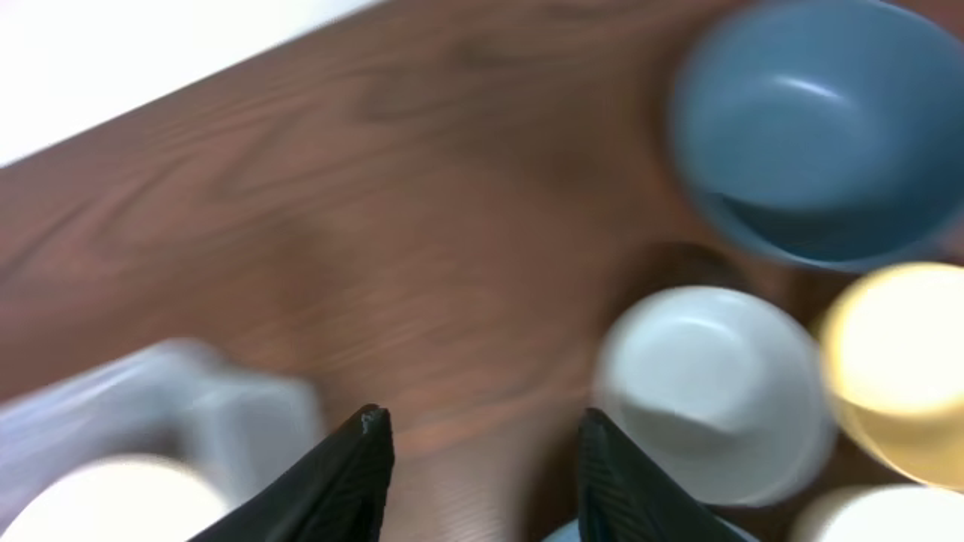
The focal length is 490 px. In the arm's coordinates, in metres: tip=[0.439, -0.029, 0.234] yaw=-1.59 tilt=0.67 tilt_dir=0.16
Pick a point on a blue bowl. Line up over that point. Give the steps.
Blue bowl: pixel (818, 112)
Where the gripper would land: (529, 401)
Offset right in the picture ≈ 0.205 m
Offset up in the picture ≈ 0.199 m
Picture right, in the arm's axes = (cos(yaw), sin(yaw)) = (cos(-1.59), sin(-1.59)) = (-0.019, -1.000)
Picture up, in the arm's axes = (-sin(yaw), cos(yaw)) = (1.000, -0.019)
Move = offset right · picture right + offset up · picture up = 0.205 · (-0.019, -1.000) + 0.199 · (1.000, -0.019) = (0.195, -0.209) m
New position = tip + move = (0.439, -0.029) + (0.195, -0.209) = (0.634, -0.238) m
Distance to move = √(0.195² + (-0.209)²) = 0.286 m
Lined up already (within 0.02 m)? 0.286 ≥ 0.02, so no
